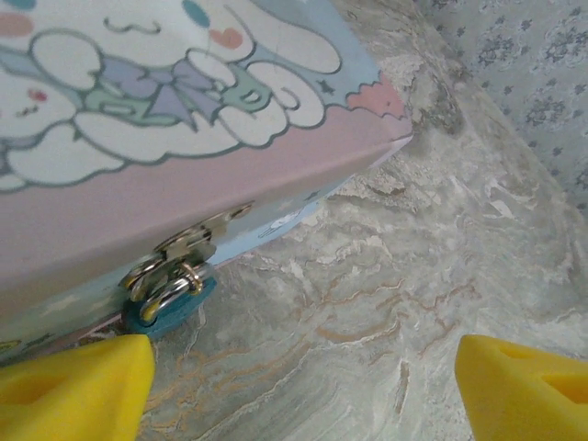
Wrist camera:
distance camera the point at x=265, y=83
(Unit: centimeters) Just the number.

8.2

how far away is the point at x=346, y=155 from the point at x=429, y=170
(Unit: centimeters) Just the number.

21.9

Need depth of the point at x=495, y=300 from the camera. (Unit: centimeters) Just the number.

24.6

Where along the depth axis is the point at x=429, y=170, counting from the camera? (Unit: centimeters) Just the number.

28.3

what is distance of the point at x=219, y=427 to the camera
(Unit: centimeters) Just the number.

11.2

closest to cam between the point at x=236, y=404 and the point at x=346, y=155?

point at x=346, y=155

Please compute the straight-line distance between the point at x=63, y=360 and the point at x=236, y=404. (Unit: centimeters) Just the number.

6.0

